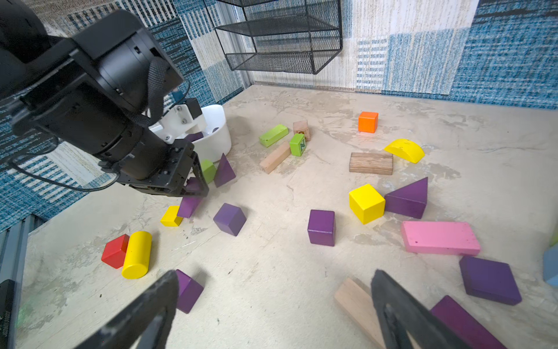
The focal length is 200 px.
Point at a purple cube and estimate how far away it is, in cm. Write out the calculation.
Pixel: (322, 218)
Endpoints: (308, 226), (334, 228)
Apparent span = √((334 - 308)² + (228 - 226)²) = 26 px
True span ≈ 3.1 cm
Depth = focal length · true span / apparent span = 200 · 3.1 / 26 = 23.8 cm
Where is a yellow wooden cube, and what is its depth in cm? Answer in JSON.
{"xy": [367, 202], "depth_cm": 23.6}
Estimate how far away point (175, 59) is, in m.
0.607
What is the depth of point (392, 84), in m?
0.464
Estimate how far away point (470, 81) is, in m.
0.372
